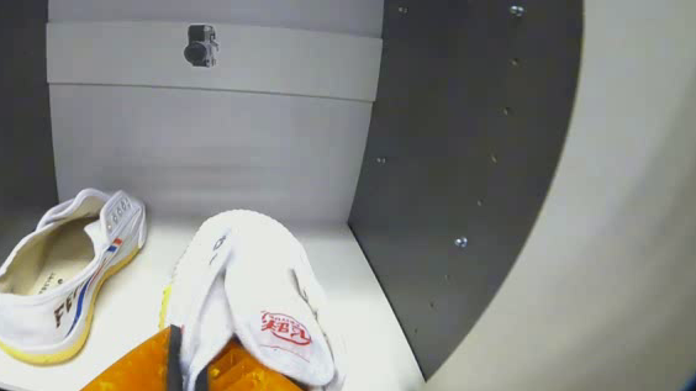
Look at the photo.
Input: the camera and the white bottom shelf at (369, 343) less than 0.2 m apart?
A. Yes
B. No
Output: B
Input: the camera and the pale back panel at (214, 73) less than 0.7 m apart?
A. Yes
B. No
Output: A
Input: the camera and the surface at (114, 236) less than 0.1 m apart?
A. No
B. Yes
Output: A
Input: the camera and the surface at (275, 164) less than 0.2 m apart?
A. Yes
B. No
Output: B
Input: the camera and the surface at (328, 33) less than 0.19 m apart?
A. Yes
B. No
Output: B
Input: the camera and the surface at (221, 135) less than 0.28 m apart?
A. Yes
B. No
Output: B
